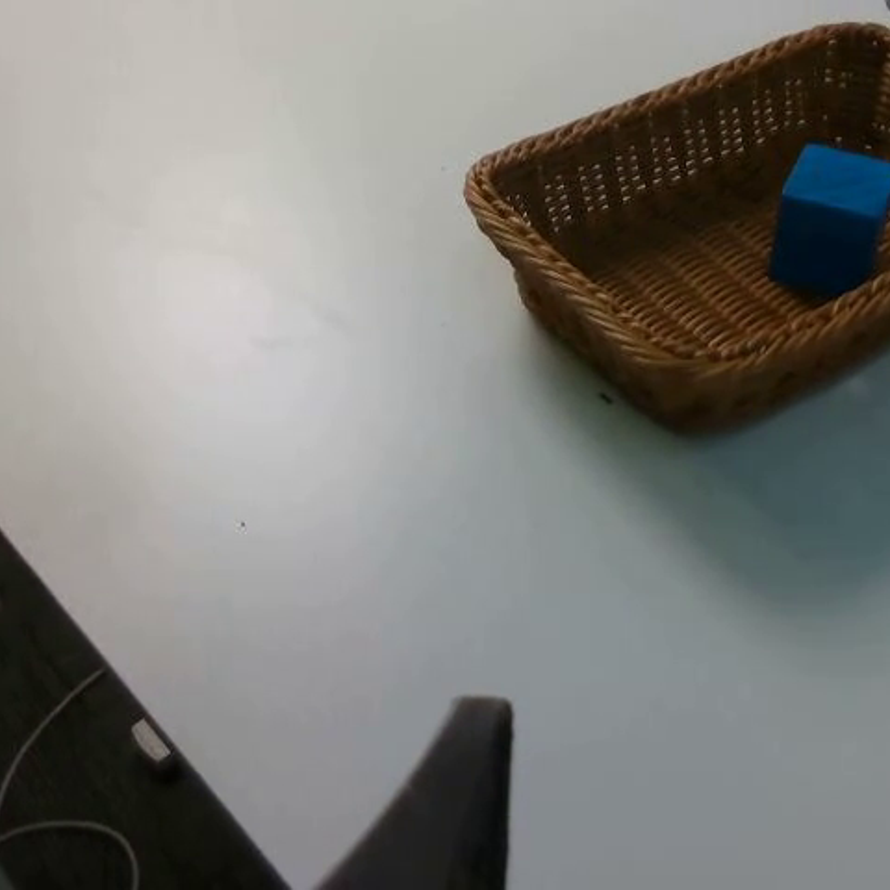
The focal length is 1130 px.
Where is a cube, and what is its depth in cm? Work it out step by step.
Pixel: (833, 217)
Edge pixels: (810, 293), (849, 152)
Span in the image = √((849 − 810)² + (293 − 152)²) = 146 px
Actual span ≈ 6.9 cm
Distance = focal length × actual span ÷ span in the image = 1130 × 6.9 ÷ 146 = 53.4 cm
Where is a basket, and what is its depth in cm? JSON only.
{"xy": [581, 282], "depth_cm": 48.1}
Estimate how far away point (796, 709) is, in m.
0.419
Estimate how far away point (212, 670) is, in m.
0.426
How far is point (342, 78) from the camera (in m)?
0.715
